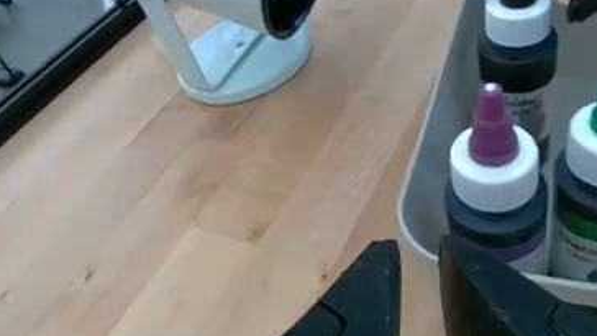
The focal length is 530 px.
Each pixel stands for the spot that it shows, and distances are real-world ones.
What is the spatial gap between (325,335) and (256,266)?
0.727ft

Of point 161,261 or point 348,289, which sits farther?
point 161,261

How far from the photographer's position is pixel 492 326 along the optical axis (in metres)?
0.071

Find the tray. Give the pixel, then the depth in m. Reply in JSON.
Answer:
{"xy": [428, 200], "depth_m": 0.198}

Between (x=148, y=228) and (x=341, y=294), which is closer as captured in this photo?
(x=341, y=294)

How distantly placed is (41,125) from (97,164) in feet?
0.291

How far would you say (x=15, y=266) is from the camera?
338mm

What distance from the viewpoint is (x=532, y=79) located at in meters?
0.221

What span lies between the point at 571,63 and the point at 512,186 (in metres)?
0.191

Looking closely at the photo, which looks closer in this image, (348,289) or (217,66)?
(348,289)

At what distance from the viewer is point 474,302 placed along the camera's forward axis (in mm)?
79

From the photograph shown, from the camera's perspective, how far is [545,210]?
16.3cm

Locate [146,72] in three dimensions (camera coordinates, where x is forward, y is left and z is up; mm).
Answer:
(450, 122, 78)

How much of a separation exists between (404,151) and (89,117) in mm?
254

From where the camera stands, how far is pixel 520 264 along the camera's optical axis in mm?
171

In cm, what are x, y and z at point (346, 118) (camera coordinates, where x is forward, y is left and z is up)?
(34.2, -3.2, 3.2)

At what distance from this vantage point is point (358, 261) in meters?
0.093

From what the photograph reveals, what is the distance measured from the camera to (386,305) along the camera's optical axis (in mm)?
74
